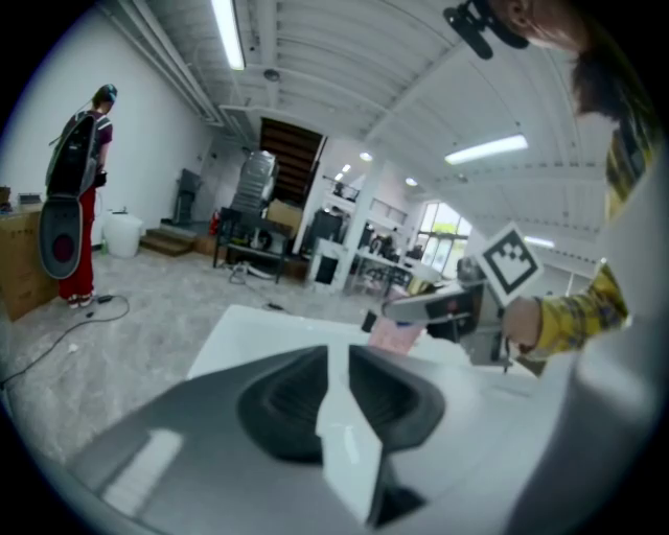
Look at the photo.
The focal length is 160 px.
Prompt: Tell me the distance between the camera and the spot at (429, 166).
Response: 2.46 metres

Prompt: Tell me the distance between the camera and the spot at (201, 211).
Response: 3.16 metres

Prompt: Tell me the distance between the camera and the spot at (368, 133).
Response: 2.04 metres

